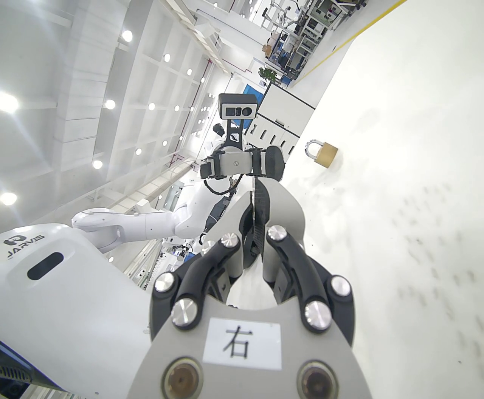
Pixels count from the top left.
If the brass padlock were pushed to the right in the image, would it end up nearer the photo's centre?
no
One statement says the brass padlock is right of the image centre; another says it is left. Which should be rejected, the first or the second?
the second
